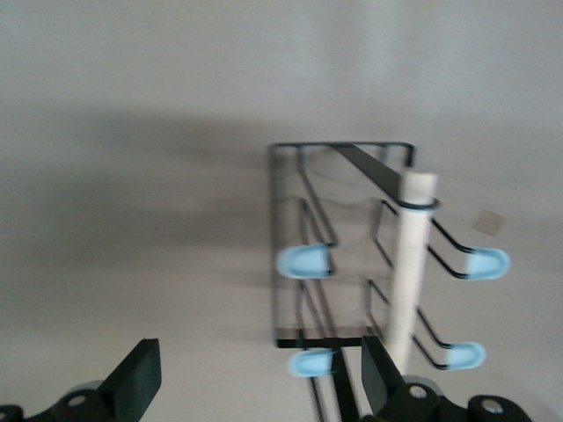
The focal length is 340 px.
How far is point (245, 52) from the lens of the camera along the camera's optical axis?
0.29 m

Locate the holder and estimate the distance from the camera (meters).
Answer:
[305, 262], 0.187 meters

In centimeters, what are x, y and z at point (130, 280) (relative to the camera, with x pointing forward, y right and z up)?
(36.3, -16.5, -7.0)

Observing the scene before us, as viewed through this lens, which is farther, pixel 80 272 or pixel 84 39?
pixel 80 272

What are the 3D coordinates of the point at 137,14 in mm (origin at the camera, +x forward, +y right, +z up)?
(276, -120, 164)

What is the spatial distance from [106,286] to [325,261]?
283 millimetres

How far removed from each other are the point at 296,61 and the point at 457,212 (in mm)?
219

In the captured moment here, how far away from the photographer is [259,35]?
28.5cm

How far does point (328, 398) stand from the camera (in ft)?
1.42

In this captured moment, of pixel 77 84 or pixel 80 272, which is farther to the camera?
pixel 80 272

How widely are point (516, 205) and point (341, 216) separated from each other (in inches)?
7.12

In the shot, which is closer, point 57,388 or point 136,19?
point 136,19

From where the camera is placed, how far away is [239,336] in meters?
0.39

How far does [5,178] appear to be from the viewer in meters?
0.32

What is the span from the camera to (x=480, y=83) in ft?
1.00

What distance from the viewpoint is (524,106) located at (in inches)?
12.31

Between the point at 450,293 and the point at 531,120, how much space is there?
0.637 ft

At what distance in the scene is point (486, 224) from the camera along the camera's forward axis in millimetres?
353
